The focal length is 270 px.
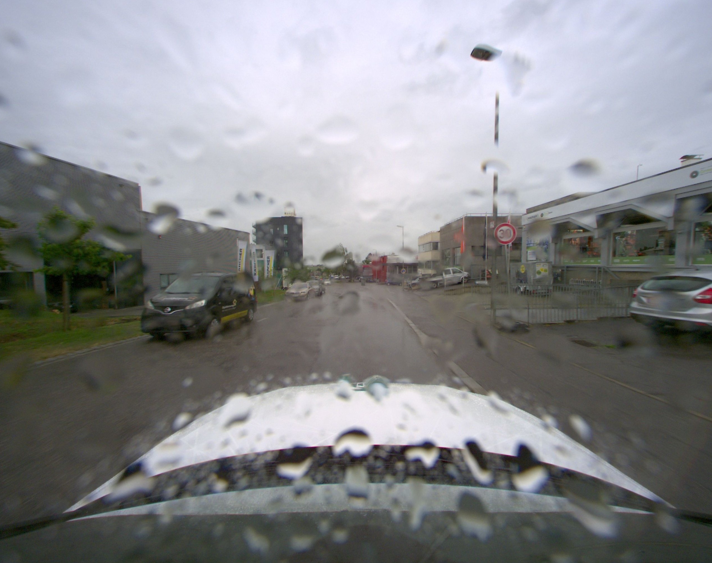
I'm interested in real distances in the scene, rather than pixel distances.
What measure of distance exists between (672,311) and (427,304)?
9528 mm

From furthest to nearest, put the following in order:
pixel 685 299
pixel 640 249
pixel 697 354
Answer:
1. pixel 640 249
2. pixel 685 299
3. pixel 697 354

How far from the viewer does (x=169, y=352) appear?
678 centimetres

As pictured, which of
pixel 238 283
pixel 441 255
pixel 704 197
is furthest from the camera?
pixel 441 255

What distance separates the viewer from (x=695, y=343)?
5466 millimetres

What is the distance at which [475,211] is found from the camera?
304 inches

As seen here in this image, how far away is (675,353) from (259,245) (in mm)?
78233

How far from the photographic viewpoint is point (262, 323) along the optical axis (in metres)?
9.98

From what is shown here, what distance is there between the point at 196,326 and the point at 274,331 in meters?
2.01

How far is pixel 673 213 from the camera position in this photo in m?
11.3

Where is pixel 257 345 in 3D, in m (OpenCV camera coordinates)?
(-2.31, 1.48, 6.40)

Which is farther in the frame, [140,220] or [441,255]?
[441,255]

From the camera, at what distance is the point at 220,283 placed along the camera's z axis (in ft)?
28.8

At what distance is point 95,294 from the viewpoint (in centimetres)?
2220

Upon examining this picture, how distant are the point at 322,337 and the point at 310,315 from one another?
4699 millimetres

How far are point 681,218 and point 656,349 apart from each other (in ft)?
35.1

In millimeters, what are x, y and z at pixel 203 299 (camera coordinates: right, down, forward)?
(-4110, 471, 7356)

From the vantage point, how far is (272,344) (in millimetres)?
6484

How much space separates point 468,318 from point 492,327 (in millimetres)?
1876

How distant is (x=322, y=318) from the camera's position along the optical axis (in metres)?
10.7

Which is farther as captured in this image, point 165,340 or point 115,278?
point 115,278

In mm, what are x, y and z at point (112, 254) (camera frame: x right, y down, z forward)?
(-7334, -804, 8273)

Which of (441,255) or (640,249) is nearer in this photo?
(640,249)
